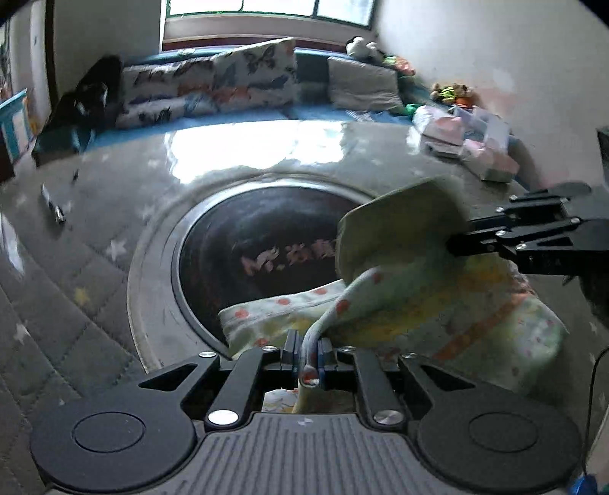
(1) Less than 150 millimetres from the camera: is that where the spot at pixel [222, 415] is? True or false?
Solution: True
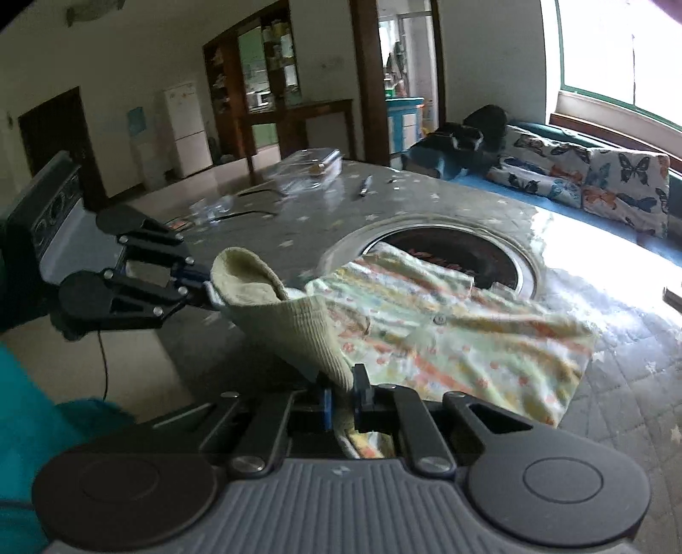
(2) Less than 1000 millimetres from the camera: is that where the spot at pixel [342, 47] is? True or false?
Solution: False
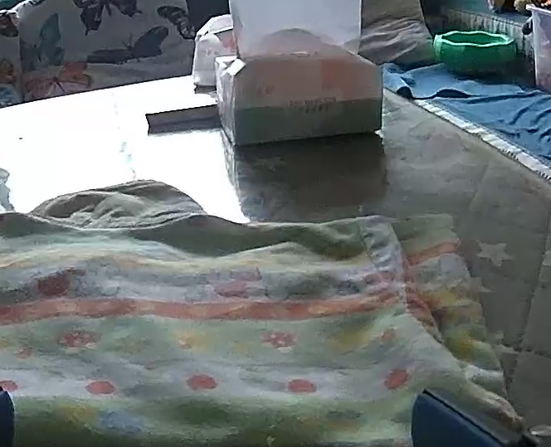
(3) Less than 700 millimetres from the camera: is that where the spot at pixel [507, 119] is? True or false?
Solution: False
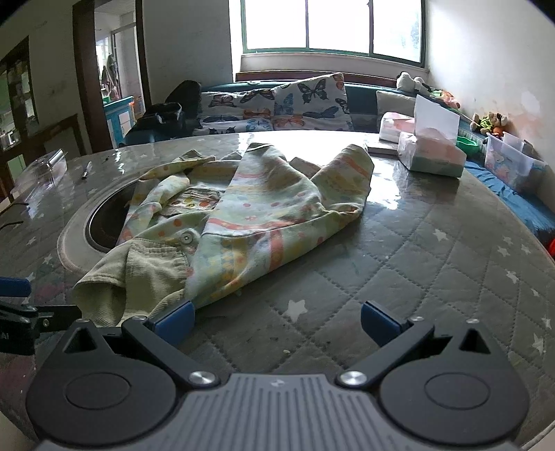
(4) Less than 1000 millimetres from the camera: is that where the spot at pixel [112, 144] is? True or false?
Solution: False
